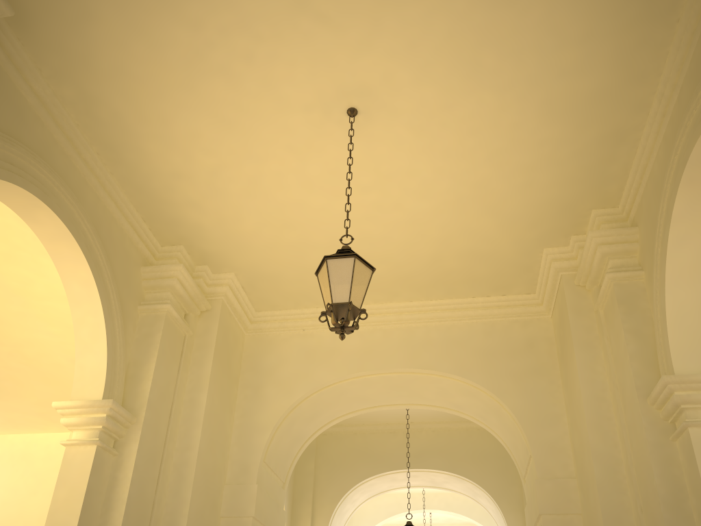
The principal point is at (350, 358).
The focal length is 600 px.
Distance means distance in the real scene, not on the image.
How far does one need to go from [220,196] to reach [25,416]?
30.0 feet

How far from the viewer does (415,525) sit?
2071cm

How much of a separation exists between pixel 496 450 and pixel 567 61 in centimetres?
834

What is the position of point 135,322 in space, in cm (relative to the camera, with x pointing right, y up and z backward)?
(-259, 43, -724)

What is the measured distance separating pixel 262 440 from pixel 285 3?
17.3ft

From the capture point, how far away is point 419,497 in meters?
17.3

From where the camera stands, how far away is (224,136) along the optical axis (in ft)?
20.0

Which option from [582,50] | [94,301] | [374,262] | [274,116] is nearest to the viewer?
[582,50]

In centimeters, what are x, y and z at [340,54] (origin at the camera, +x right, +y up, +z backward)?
(-9, 267, -527)

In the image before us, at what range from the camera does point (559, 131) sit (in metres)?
5.93

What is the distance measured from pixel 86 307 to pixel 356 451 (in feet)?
24.2

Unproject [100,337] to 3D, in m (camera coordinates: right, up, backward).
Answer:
(-2.70, 0.23, -6.47)

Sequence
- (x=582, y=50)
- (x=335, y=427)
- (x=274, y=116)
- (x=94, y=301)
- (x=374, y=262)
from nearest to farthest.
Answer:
(x=582, y=50) → (x=274, y=116) → (x=94, y=301) → (x=374, y=262) → (x=335, y=427)

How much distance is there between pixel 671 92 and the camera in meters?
5.36

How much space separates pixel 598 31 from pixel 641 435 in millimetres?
3622

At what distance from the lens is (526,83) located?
5.46 m

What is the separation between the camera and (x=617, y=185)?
6.53 m

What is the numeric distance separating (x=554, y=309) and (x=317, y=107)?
167 inches

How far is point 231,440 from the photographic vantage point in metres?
8.30

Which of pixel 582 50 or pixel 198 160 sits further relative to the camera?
pixel 198 160

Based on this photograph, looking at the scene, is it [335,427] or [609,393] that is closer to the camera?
[609,393]

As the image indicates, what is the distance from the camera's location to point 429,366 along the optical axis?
8333mm

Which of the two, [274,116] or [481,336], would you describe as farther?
[481,336]
